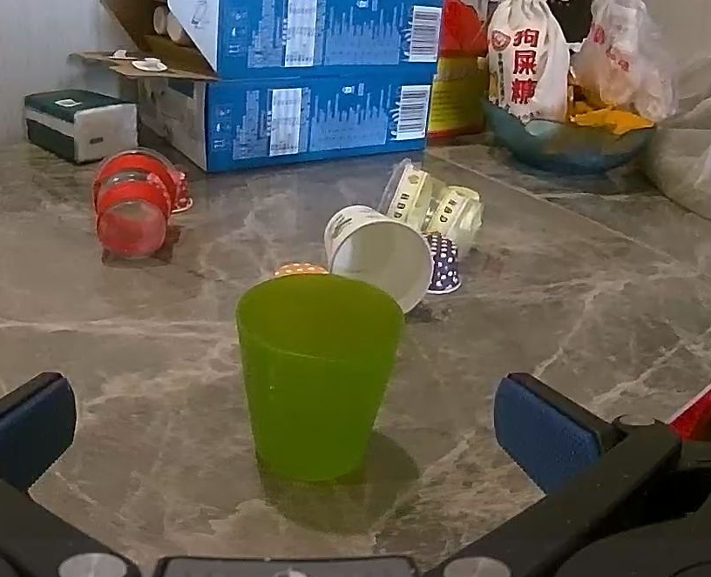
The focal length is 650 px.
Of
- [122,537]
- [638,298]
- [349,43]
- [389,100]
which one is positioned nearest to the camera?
[122,537]

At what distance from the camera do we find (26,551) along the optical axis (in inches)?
2.37

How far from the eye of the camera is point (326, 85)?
0.710 metres

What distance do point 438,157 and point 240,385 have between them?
52.0 cm

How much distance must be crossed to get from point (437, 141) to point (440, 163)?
10.0cm

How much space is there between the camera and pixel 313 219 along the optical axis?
0.593 meters

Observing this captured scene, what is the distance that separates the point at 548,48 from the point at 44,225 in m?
0.603

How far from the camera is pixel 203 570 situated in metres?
0.062

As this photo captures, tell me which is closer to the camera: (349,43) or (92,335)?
(92,335)

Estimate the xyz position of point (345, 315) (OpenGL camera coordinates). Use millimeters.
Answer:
(-5, -13, -308)

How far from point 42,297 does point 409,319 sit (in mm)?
260

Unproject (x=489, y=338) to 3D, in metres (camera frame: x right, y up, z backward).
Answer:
(0.091, -0.034, -0.437)

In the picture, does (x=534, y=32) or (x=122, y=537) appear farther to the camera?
(x=534, y=32)

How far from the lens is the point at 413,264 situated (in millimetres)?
437

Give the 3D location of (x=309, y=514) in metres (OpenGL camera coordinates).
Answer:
(-0.019, -0.104, -0.286)

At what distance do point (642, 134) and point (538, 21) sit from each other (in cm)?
18.9

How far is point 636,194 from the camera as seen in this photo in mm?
750

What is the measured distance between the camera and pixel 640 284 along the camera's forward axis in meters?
0.530

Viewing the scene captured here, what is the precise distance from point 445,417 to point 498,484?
56mm

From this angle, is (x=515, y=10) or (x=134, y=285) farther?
(x=515, y=10)

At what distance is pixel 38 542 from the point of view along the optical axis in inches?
2.46

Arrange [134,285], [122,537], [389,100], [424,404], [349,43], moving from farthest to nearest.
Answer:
[389,100], [349,43], [134,285], [424,404], [122,537]

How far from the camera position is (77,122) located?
66.1cm
